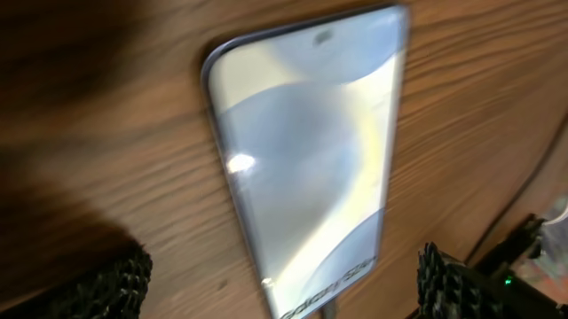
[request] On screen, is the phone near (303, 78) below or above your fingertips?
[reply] The phone near (303, 78) appears above the fingertips in the picture.
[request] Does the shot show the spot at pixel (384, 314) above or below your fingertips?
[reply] In the shot, the spot at pixel (384, 314) is below the fingertips.
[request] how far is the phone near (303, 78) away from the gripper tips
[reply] It measures 2.5 inches.
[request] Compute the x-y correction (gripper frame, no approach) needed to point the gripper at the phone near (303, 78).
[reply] You'd move 0.3 inches to the right and 2.1 inches up.
